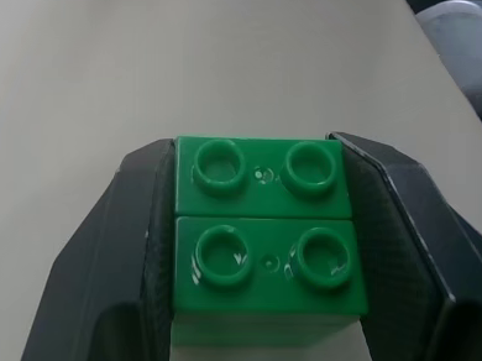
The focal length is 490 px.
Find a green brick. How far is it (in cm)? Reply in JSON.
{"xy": [230, 177], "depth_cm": 9.1}
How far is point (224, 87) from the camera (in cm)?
14.0
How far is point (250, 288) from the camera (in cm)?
7.7
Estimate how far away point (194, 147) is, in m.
0.093
